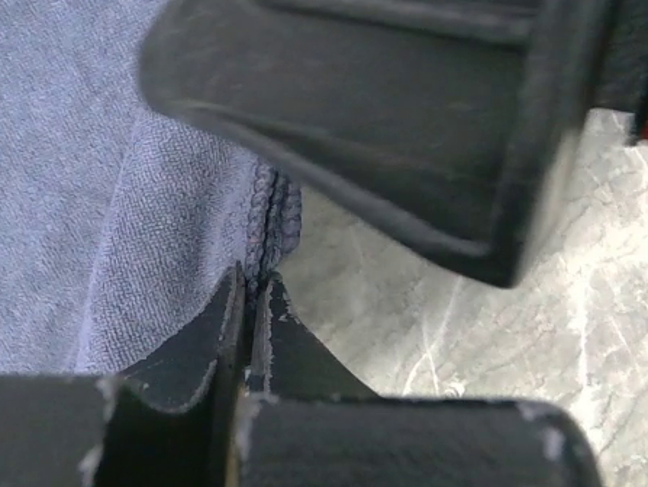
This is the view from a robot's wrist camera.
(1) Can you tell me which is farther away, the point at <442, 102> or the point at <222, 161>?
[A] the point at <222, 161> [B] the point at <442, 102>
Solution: A
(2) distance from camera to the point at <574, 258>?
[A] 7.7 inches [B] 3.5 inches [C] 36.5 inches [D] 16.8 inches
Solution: A
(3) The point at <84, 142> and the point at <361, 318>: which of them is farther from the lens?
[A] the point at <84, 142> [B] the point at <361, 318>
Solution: B
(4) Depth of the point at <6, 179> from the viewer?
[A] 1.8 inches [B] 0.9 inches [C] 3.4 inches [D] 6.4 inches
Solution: D
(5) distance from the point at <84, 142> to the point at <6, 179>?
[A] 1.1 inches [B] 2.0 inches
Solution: A
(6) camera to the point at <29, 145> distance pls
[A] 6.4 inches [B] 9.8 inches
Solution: A
